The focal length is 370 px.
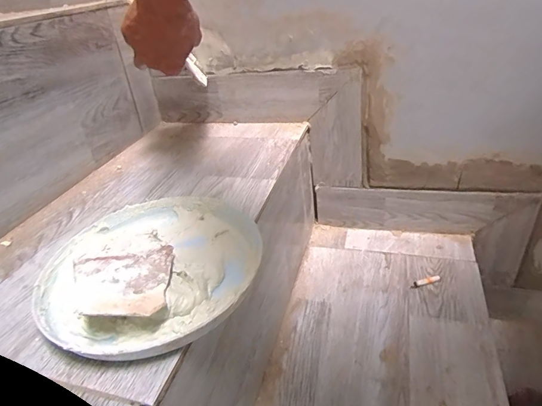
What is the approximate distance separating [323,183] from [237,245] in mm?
336

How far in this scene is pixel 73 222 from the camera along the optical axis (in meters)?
0.413

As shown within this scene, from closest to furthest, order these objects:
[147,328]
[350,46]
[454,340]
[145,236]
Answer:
[147,328], [145,236], [454,340], [350,46]

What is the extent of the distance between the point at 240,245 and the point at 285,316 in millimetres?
227

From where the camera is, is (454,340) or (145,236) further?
(454,340)

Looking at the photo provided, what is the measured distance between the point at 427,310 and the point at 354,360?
0.431 feet

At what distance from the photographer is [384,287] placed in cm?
54.9

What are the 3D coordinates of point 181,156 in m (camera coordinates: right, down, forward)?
(-0.129, -0.066, 0.535)

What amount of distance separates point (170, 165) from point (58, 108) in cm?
14.8

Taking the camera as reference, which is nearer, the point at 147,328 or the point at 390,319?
the point at 147,328

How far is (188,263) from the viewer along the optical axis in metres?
0.316

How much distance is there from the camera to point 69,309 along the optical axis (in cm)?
28.5

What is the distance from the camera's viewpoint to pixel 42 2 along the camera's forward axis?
580 mm

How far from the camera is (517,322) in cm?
66.9

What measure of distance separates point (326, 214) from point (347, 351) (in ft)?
0.859

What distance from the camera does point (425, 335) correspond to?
1.554 ft

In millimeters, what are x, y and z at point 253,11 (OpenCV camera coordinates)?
(-24, -267, 521)

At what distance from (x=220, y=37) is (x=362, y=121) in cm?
24.3

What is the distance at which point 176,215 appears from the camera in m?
0.390

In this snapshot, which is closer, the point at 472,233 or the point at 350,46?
the point at 350,46

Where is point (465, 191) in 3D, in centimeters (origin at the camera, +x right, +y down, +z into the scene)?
(30.3, -1.8, 58.0)

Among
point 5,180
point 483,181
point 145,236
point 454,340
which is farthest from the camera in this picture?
point 483,181

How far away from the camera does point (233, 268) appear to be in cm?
31.4
